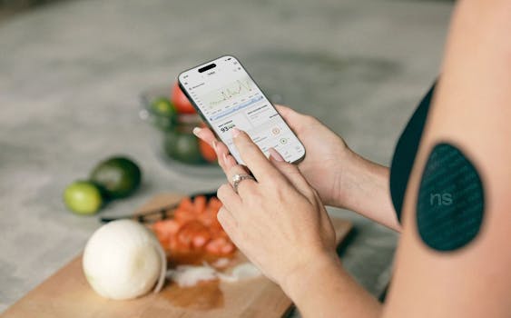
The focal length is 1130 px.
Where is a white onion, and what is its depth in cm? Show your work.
Pixel: (124, 261)
Edge pixels: (83, 252), (165, 270)
Size in the image = sqrt((165 - 83)^2 + (270 - 252)^2) = 84 px
Real size ≈ 7.9 cm
Depth = focal length * real size / size in the image = 1130 * 7.9 / 84 = 106.3 cm
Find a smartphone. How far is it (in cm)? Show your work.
Pixel: (238, 107)
Edge pixels: (191, 68), (300, 159)
Size in the image = sqrt((300 - 191)^2 + (159 - 68)^2) = 142 px
Real size ≈ 13.6 cm
Depth = focal length * real size / size in the image = 1130 * 13.6 / 142 = 108.2 cm
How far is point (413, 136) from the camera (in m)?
0.930
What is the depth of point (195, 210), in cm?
123.2
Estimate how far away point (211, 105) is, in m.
1.061
